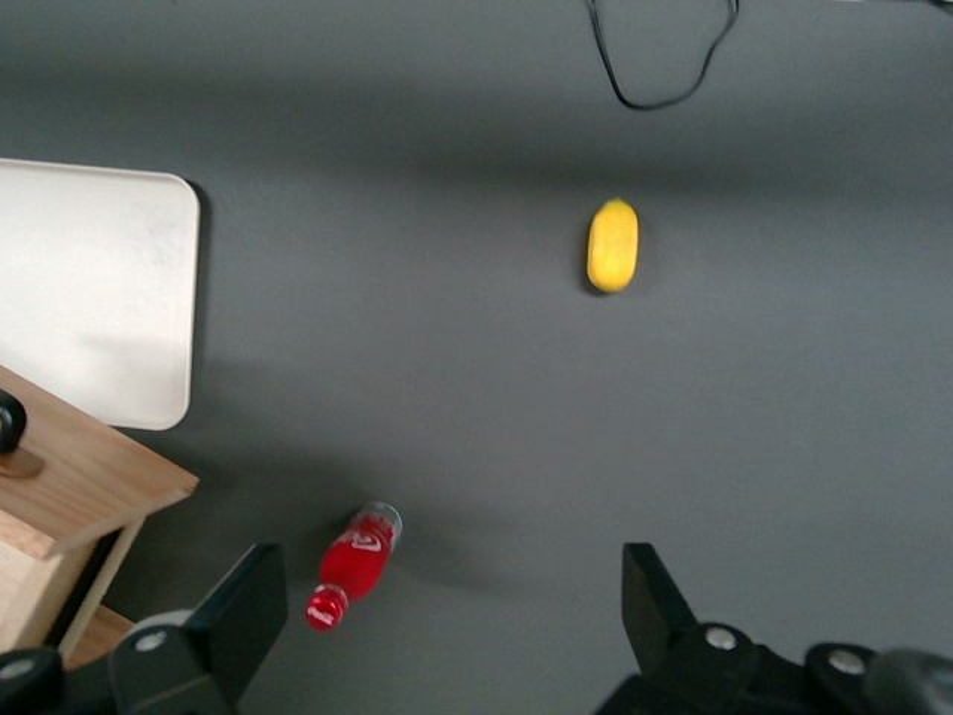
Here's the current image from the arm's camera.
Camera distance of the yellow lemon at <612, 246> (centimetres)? 55
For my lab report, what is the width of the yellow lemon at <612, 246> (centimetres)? 5
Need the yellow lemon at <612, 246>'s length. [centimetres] 9
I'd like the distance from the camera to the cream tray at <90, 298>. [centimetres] 61
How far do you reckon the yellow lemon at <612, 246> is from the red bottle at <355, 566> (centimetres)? 37
